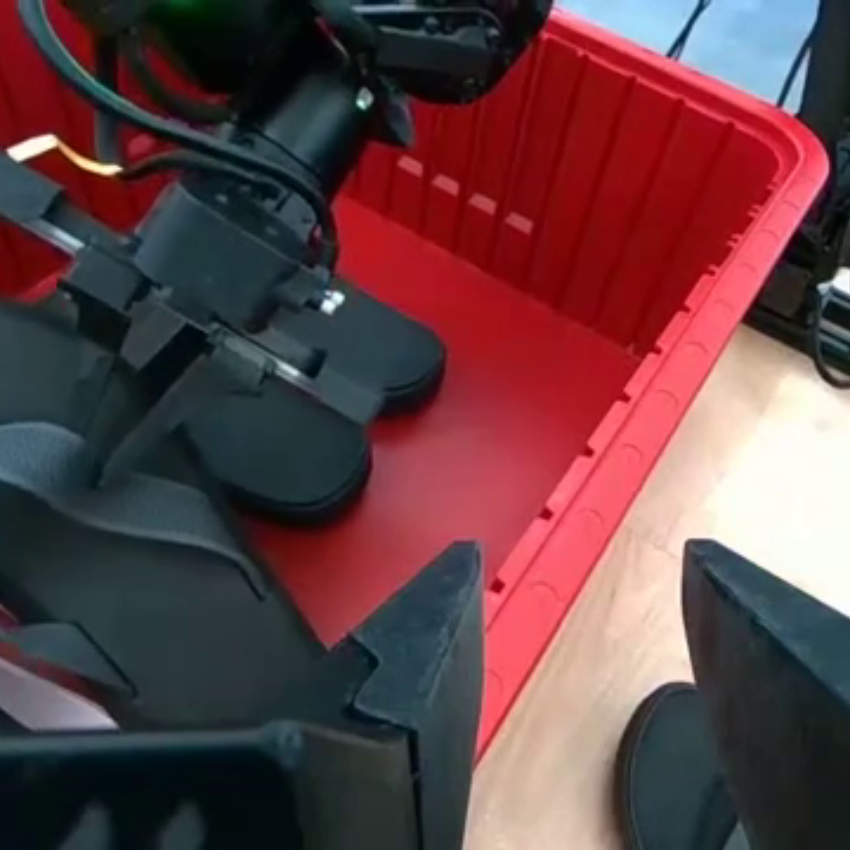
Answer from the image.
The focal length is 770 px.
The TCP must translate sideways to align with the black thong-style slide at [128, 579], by 171 millimeters to the left.
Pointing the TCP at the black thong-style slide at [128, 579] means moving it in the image down.
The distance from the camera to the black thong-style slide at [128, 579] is 314 millimeters.
